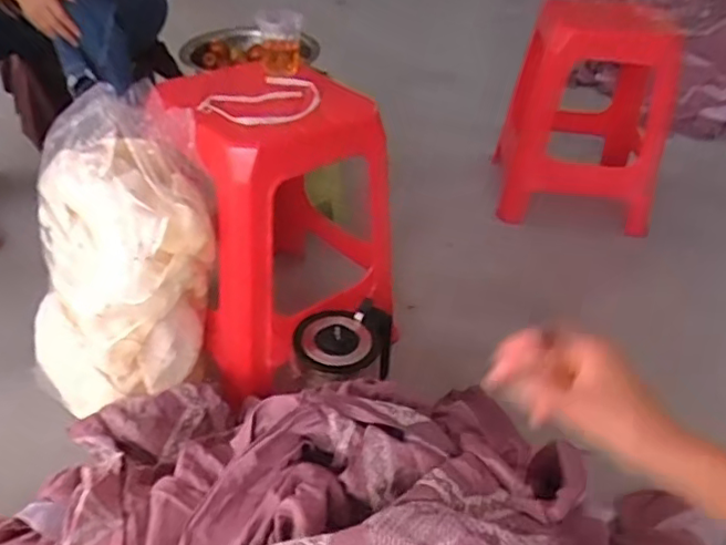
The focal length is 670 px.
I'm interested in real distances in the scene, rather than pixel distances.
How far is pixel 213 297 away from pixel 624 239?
0.94 m

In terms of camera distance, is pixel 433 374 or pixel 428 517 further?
pixel 433 374

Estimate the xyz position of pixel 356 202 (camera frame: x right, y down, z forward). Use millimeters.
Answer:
(-10, -114, 1095)

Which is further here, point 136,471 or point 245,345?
point 245,345

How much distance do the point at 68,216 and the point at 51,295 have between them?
0.13m

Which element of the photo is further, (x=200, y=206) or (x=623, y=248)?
(x=623, y=248)

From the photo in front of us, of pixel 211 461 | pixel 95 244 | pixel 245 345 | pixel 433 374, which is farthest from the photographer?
pixel 433 374

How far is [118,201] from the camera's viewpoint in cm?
80.5

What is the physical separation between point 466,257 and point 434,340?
0.28 m

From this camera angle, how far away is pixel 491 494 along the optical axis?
0.61m

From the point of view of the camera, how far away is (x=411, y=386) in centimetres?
139.1

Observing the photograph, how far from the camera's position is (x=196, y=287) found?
3.048 feet

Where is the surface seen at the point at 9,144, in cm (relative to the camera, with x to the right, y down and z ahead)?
(-80.7, -29.2, 153.7)

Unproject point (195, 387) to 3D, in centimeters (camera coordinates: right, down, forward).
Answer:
(-22.7, 15.5, 91.1)

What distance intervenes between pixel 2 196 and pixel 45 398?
2.189 ft

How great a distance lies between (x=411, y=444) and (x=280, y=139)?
46.4cm

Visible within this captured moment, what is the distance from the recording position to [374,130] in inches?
37.95

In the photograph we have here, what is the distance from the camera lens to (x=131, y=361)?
2.843 feet

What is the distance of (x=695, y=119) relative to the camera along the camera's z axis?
6.248 ft

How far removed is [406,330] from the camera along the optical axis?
125.5cm

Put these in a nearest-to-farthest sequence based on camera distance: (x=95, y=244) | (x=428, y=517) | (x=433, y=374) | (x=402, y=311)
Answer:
(x=428, y=517) < (x=95, y=244) < (x=402, y=311) < (x=433, y=374)

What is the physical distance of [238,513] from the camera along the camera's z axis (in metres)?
0.58

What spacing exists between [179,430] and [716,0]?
8.039 ft
